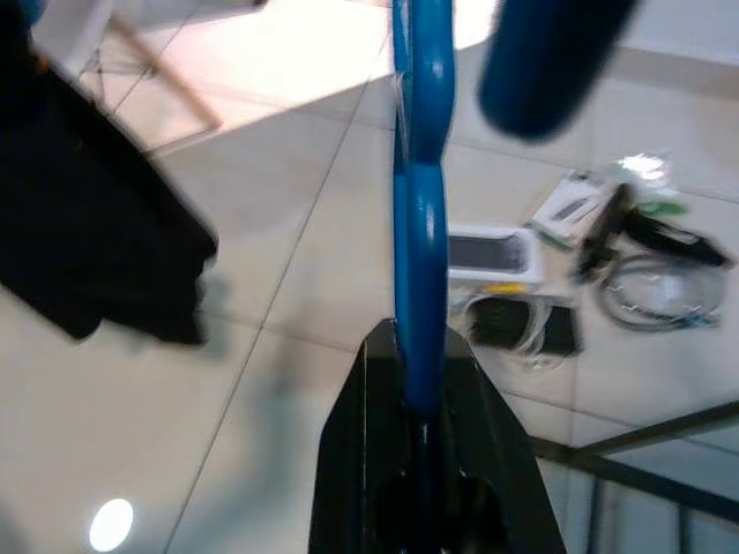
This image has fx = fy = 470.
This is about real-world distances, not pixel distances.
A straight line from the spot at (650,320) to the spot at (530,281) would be 22.3cm long.
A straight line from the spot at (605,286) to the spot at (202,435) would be 74.9cm long.
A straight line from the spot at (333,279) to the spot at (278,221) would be 17.5cm long.
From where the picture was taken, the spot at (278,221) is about 93.9cm away.
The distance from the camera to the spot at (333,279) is 87.3cm.
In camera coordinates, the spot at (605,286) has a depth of 85.9cm.
